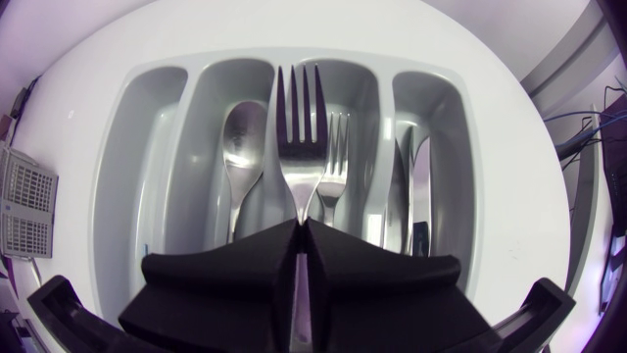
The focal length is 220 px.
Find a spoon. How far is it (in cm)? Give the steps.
Position in the image: (240, 137)
Edges: (237, 218), (246, 100)
Span in the image = sqrt((246 - 237)^2 + (218 - 100)^2) = 118 px
Actual span: about 9.0 cm
Distance from the camera = focal length * actual span / span in the image = 220 * 9.0 / 118 = 16.8 cm
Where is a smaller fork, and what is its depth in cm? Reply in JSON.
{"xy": [334, 156], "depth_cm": 16.3}
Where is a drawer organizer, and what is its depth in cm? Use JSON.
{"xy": [127, 137], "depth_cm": 15.2}
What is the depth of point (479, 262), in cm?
9.5
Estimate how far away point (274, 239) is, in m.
0.072
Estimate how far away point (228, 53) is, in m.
0.138
